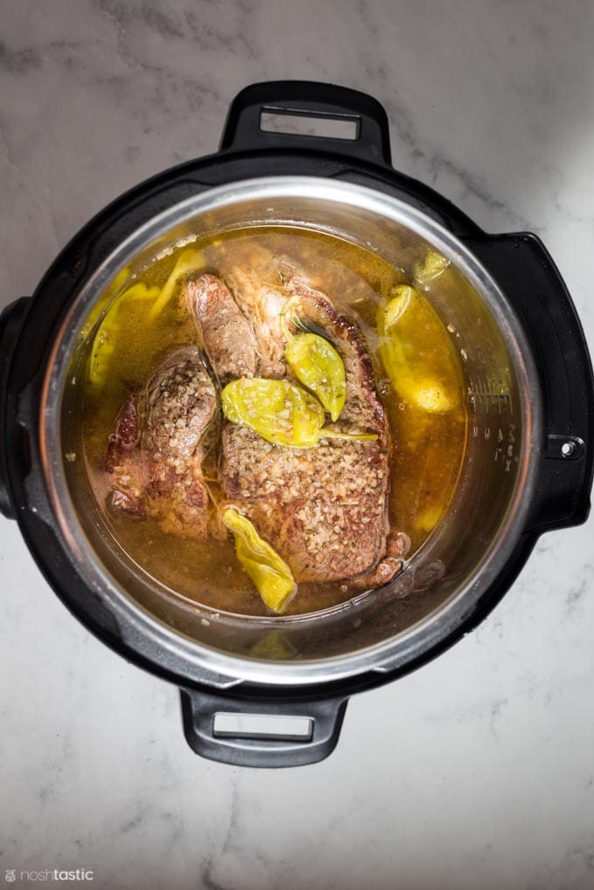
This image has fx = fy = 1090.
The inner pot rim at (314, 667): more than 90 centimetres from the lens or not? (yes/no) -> No.
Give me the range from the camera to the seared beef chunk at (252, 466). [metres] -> 0.552
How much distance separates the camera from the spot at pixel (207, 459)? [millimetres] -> 561
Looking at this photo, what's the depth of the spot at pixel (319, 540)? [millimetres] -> 564
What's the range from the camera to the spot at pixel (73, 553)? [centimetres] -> 49.4
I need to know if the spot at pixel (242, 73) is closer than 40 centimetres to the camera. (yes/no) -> No.
